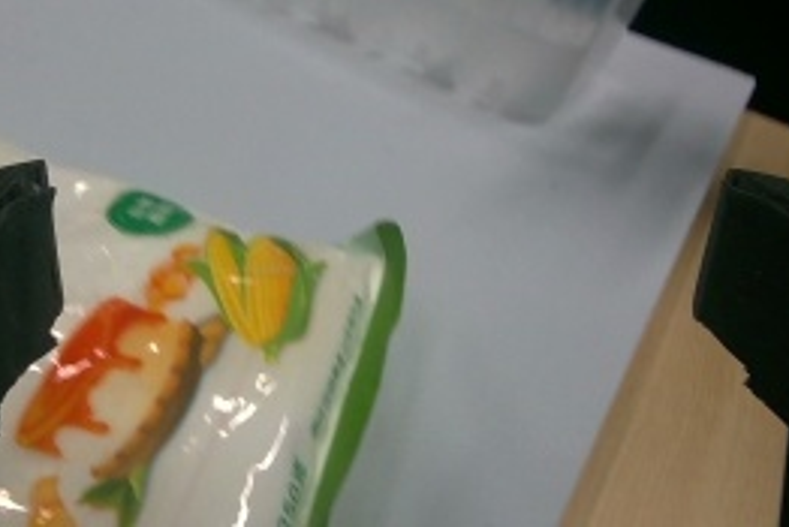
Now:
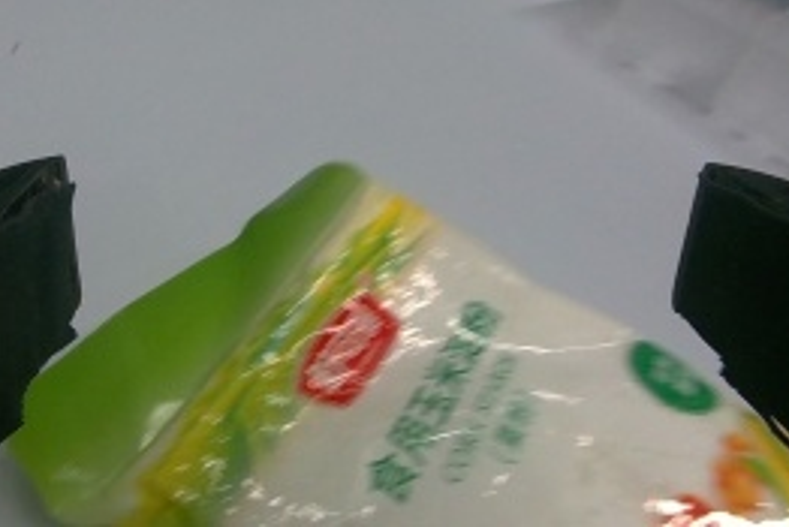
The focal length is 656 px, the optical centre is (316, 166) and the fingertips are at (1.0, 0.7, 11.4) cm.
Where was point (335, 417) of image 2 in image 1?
out of view
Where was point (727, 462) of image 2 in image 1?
[167, 267]
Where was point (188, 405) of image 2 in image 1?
out of view
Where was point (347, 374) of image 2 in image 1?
out of view
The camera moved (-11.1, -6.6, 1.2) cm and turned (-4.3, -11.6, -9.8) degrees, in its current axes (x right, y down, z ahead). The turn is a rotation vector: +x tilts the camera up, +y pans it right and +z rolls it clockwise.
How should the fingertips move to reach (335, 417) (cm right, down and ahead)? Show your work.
Match in image 1: out of view, so can't triangulate
Depth ≈ 16.6 cm
Right of the camera = (x - centre x) * depth / focal length = (335 - 316) * 16.6 / 656 = 0.5 cm
Down from the camera = (y - centre y) * depth / focal length = (417 - 166) * 16.6 / 656 = 6.4 cm
From the fingertips = (right, down, depth) - fingertips = (0.5, 6.4, 16.6) - (1.0, 0.7, 11.4) = (-0.5, 5.7, 5.2) cm
Would the fingertips close on that exact spot? no
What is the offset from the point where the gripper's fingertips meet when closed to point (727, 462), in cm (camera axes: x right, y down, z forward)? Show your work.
Match in image 1: (167, 267)
Lens distortion: small
Corrected for the turn = (167, 267) rotated by (4.3, 11.6, 9.8) degrees = (292, 200)
Parallax in x = 292 - 727 = -435 px
Pixels from centre = 292 - 316 = -24 px
Depth = (focal length * move right - pixels from centre * move ahead) / parallax = (656 * (-11.1) - (-24) * 1.2) / (-435) = (-7281.6 - (-28.8)) / (-435) = -7252.8 / (-435) = 16.7 cm
Right of the camera ≈ 10.6 cm
Down from the camera ≈ 7.6 cm
From the fingertips = (right, down, depth) - fingertips = (10.6, 7.6, 16.7) - (1.0, 0.7, 11.4) = (9.6, 6.9, 5.3) cm
Would the fingertips close on that exact spot? no
